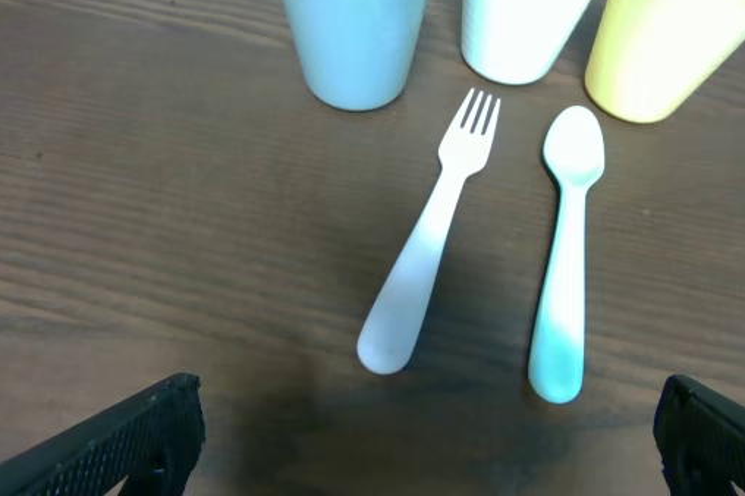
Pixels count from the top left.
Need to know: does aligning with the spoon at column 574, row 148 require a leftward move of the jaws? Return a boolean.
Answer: False
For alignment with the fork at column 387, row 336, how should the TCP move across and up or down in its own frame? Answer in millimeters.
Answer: Shift 13 millimeters left and 51 millimeters down.
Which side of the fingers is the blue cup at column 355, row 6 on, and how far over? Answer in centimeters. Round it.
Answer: Something like 3 centimeters left.
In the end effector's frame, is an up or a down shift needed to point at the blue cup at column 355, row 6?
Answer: You'd move up.
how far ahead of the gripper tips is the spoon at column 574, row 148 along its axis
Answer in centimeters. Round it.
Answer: Close to 18 centimeters.
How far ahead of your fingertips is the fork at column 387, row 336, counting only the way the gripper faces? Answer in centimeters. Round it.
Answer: About 8 centimeters along the axis.
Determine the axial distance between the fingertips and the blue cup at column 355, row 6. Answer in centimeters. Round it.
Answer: Roughly 15 centimeters.
